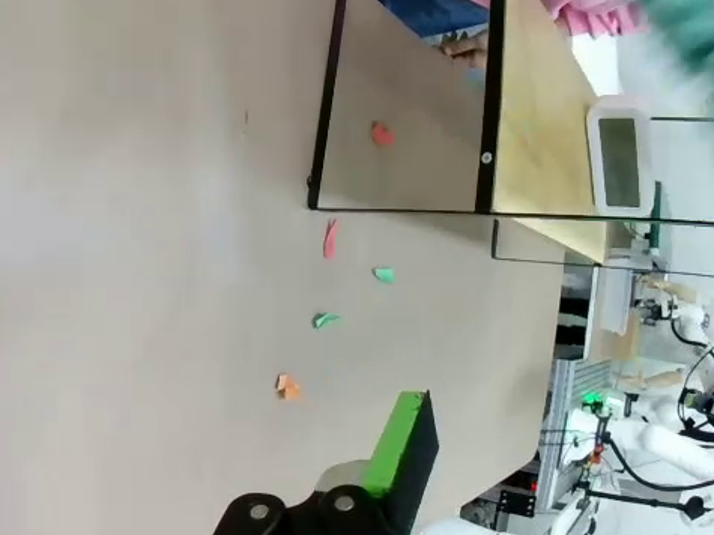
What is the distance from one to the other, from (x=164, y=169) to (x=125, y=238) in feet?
0.21

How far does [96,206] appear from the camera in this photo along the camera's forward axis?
326 millimetres

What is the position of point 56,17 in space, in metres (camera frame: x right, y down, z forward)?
(-0.189, -0.157, 0.280)

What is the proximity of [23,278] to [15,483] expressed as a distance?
12.4 cm

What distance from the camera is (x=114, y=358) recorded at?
0.34 meters

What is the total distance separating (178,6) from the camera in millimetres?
372

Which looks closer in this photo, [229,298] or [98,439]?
[98,439]

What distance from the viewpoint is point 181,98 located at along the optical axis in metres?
0.39

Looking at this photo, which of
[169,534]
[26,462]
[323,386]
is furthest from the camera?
[323,386]

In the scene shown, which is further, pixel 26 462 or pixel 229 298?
pixel 229 298

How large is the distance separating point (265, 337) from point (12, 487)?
0.28 metres

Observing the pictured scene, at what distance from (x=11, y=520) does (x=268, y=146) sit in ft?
1.23

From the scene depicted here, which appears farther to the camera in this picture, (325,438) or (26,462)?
(325,438)

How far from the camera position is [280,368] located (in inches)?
20.47

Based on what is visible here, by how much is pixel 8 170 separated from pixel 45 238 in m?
0.05

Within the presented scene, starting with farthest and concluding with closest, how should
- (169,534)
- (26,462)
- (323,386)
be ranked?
(323,386)
(169,534)
(26,462)

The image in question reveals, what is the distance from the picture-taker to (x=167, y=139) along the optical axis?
1.248ft

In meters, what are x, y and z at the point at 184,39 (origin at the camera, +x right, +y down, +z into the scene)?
(-0.134, -0.177, 0.382)

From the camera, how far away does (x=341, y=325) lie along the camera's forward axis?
2.032 feet

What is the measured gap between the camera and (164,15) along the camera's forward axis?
0.36 meters

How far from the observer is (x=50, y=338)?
295mm

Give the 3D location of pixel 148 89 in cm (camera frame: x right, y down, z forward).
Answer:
(-15.1, -12.8, 35.8)
